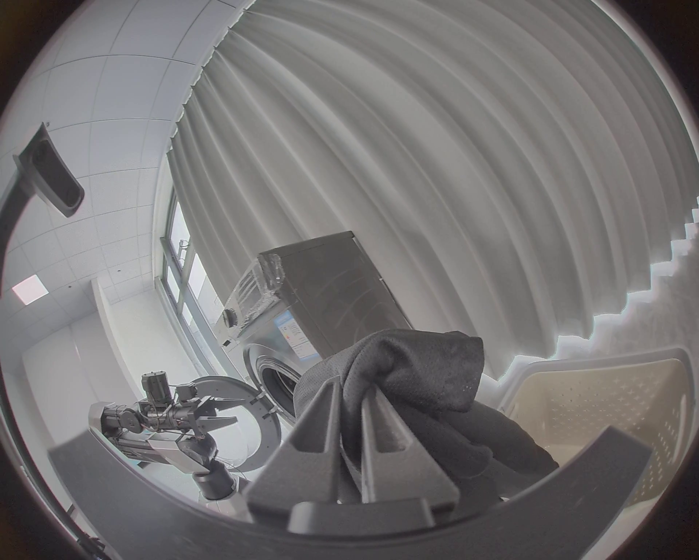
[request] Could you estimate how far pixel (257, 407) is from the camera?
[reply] 59 cm
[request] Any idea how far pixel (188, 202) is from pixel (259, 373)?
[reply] 147 cm
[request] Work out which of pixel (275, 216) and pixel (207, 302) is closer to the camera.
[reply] pixel (275, 216)
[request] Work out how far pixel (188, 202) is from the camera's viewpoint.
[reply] 116 cm
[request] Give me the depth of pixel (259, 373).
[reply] 57 cm
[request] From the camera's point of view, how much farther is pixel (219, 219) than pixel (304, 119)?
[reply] 37 cm
